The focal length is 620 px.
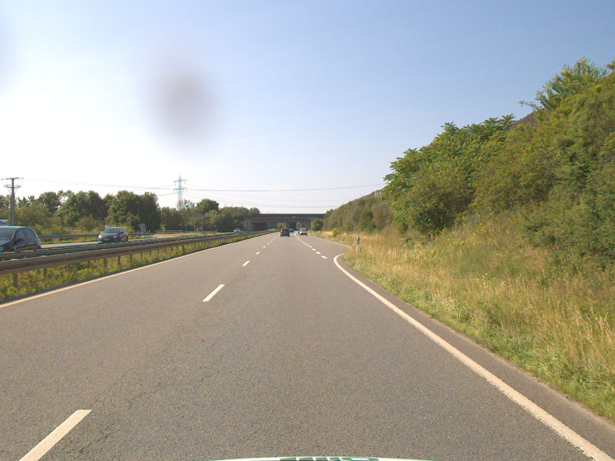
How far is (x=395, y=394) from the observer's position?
5819 millimetres

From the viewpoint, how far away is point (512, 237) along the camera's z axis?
19.8 m

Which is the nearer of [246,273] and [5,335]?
[5,335]

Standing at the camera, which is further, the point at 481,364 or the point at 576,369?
the point at 481,364

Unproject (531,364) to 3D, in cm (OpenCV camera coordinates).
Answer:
(247, 141, 691)

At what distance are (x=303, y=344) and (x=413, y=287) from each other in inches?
259

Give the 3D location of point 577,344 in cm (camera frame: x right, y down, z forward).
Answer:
(287, 116, 667)

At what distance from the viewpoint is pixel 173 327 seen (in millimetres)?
9568

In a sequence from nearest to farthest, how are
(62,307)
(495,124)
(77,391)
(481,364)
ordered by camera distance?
(77,391) < (481,364) < (62,307) < (495,124)

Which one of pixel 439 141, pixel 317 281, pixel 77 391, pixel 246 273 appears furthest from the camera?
pixel 439 141

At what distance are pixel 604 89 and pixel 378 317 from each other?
32.6 ft

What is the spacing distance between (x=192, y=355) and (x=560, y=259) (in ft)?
35.0

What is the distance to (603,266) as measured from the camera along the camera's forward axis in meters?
13.3

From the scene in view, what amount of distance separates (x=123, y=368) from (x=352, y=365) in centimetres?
254

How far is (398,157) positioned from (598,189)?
3237 centimetres

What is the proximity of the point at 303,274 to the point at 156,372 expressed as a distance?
14136 millimetres

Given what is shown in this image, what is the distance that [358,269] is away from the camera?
2320 centimetres

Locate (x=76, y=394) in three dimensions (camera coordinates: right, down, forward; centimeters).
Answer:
(-215, 145, 573)

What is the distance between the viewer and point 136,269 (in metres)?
22.8

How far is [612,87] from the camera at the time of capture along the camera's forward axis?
1674 cm

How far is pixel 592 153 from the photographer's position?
15.5m

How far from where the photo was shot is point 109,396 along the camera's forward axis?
223 inches

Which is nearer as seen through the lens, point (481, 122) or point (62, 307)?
point (62, 307)
